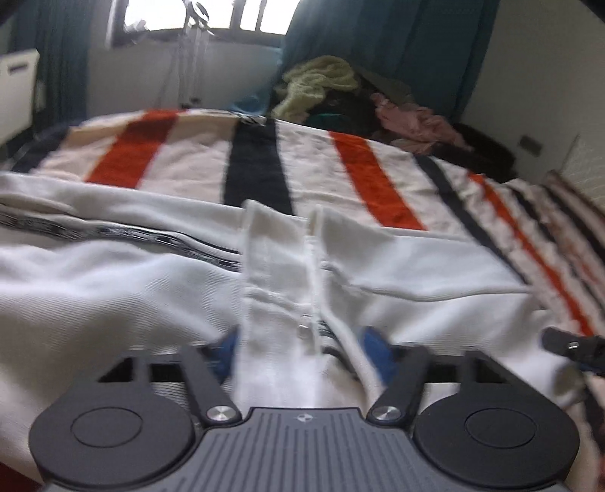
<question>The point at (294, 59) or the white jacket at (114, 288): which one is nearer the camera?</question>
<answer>The white jacket at (114, 288) is closer to the camera.</answer>
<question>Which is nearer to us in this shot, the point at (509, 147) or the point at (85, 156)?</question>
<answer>The point at (85, 156) sits closer.</answer>
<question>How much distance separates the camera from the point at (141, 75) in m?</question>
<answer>1.126 m.</answer>
